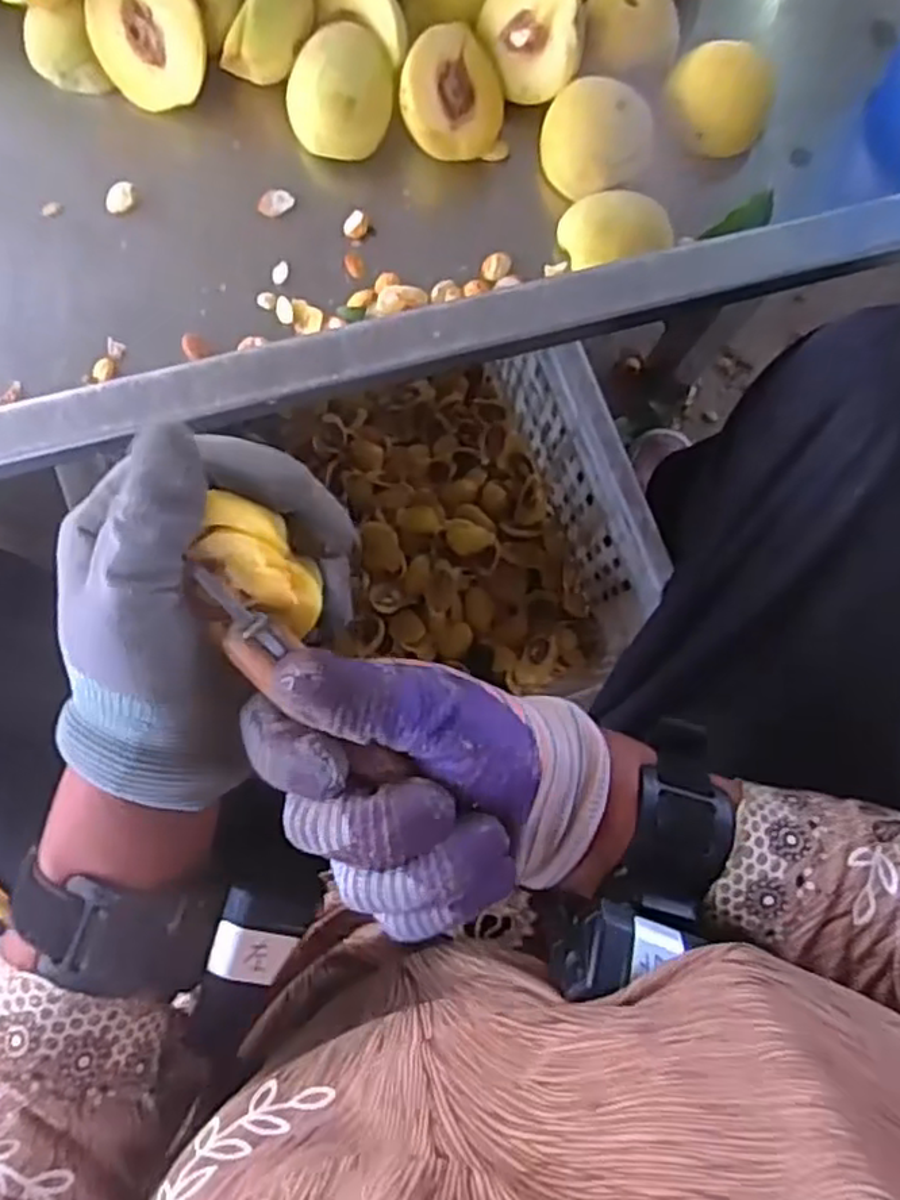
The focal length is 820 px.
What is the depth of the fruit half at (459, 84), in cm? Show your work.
Edge pixels: (455, 22), (455, 163)
Actual size ~ 7.3 cm
Apparent size = 163 - 22 = 141 px
Depth = focal length * actual size / apparent size = 820 * 7.3 / 141 = 42.5 cm
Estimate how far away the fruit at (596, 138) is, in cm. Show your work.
Edge pixels: (581, 77), (581, 200)
Actual size ~ 6.4 cm
Apparent size = 200 - 77 = 123 px
Depth = focal length * actual size / apparent size = 820 * 6.4 / 123 = 42.7 cm
